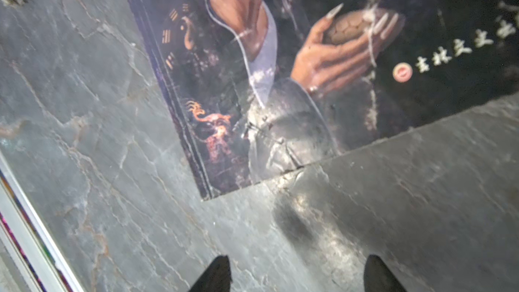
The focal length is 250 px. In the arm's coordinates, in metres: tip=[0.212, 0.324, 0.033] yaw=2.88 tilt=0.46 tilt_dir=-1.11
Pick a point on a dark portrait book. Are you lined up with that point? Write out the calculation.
Dark portrait book: pixel (327, 30)
Where the gripper would land: (307, 237)
Offset right in the picture ~ 0.011 m
Offset up in the picture ~ 0.082 m
Picture right, in the arm's axes = (cos(yaw), sin(yaw)) = (cos(2.88), sin(2.88)) = (-0.966, 0.259)
Picture up, in the arm's axes = (-sin(yaw), cos(yaw)) = (-0.259, -0.966)
Move = offset right * picture right + offset up * picture up = 0.011 * (-0.966, 0.259) + 0.082 * (-0.259, -0.966) = (-0.032, -0.076) m
Goal = tip + move = (0.212, 0.324) + (-0.032, -0.076) = (0.180, 0.248) m
Length of the move = sqrt((-0.032)**2 + (-0.076)**2) = 0.082 m
Lined up (within 0.02 m)? 0.082 >= 0.02, so no
